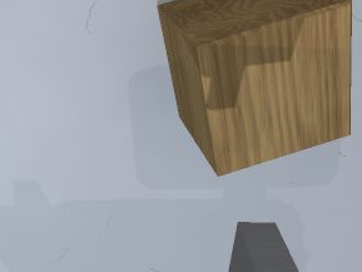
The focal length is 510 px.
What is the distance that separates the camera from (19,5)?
0.153 m

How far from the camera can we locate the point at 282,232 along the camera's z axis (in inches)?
9.15

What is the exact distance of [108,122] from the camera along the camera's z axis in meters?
0.181

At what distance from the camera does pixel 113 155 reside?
0.188 meters

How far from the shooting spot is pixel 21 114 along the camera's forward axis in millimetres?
169

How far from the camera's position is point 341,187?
0.751 feet

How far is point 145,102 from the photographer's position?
181 mm

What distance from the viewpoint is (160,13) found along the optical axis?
0.532ft
